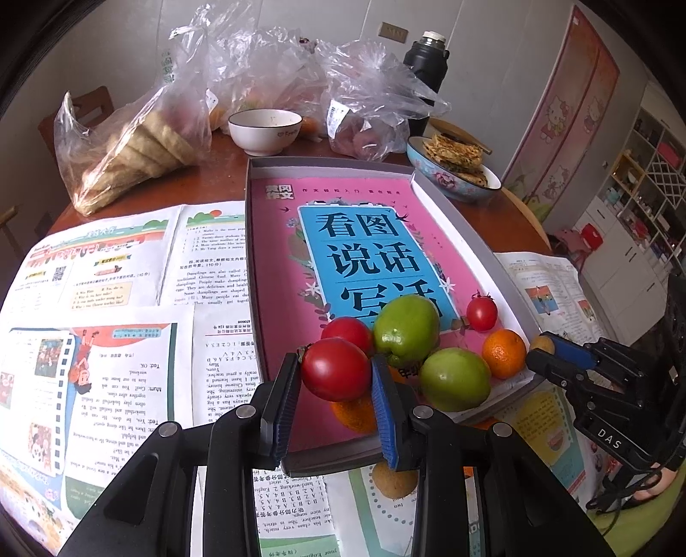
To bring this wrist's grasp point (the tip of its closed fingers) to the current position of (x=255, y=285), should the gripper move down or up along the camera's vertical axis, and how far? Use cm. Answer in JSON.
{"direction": "up", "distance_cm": 4.0}

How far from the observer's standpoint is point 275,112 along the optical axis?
0.365 meters

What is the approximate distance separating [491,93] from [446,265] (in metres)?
1.366

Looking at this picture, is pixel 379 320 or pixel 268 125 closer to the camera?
pixel 379 320

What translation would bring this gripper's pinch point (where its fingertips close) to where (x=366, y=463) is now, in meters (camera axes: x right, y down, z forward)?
(0.014, 0.047, -0.022)

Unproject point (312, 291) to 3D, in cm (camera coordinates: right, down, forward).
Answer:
(-1.9, -0.1, 20.1)

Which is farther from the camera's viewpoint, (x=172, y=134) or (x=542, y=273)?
(x=542, y=273)

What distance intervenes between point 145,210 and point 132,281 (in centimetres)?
11.5

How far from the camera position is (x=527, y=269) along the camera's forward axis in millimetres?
308

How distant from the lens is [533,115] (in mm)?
981

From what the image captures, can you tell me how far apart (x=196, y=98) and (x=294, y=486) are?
43.0 cm

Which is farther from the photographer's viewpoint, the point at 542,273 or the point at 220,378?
the point at 542,273

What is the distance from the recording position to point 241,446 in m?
0.061

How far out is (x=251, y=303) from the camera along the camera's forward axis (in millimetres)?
148

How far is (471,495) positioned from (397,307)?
14.9cm

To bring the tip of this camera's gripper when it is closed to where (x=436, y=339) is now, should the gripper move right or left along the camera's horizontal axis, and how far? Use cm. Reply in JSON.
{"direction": "right", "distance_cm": 6.4}

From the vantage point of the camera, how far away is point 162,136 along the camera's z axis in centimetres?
23.9

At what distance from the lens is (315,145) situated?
1.339 feet

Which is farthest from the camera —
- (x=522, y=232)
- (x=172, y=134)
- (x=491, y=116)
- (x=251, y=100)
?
(x=491, y=116)

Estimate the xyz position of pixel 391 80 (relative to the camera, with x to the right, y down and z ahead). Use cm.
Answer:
(8.9, -35.2, 32.7)

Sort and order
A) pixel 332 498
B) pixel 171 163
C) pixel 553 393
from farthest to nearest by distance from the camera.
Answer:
1. pixel 171 163
2. pixel 553 393
3. pixel 332 498

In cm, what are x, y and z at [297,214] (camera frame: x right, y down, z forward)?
(-4.1, -7.9, 25.8)

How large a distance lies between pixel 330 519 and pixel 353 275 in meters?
0.182

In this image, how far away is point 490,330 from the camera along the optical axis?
0.210m

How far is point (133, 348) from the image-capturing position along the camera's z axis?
0.149m

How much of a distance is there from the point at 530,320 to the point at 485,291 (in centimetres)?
6.0

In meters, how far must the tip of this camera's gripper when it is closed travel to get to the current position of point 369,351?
0.030
